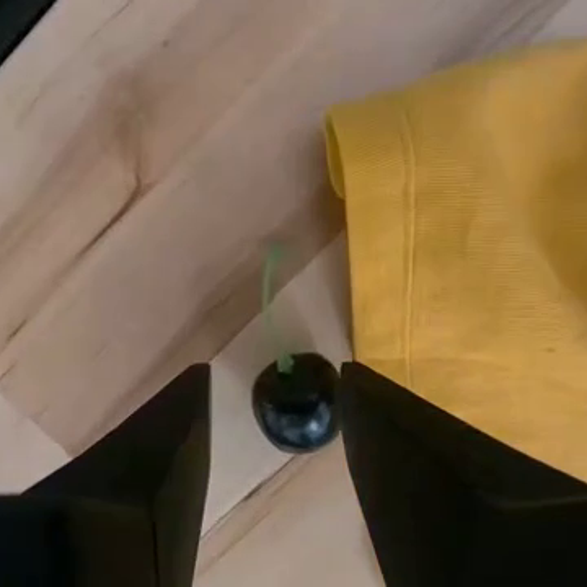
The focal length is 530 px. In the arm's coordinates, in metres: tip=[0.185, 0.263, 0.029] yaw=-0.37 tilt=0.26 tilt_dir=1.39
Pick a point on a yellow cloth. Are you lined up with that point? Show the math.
Yellow cloth: pixel (545, 258)
Where the gripper would land: (278, 354)
Offset right in the image: about 0.061 m
Offset up in the image: about 0.026 m
Image right, in the arm's axes = (cos(yaw), sin(yaw)) = (cos(-0.37), sin(-0.37)) = (0.932, -0.362)
Image up, in the arm's axes = (-sin(yaw), cos(yaw)) = (0.362, 0.932)
Move = offset right * image right + offset up * image up = 0.061 * (0.932, -0.362) + 0.026 * (0.362, 0.932) = (0.066, 0.002) m
Target = tip + move = (0.185, 0.263) + (0.066, 0.002) = (0.251, 0.265) m
Distance to move = sqrt(0.066^2 + 0.002^2) = 0.066 m
Lined up (within 0.02 m)? 0.066 >= 0.02, so no
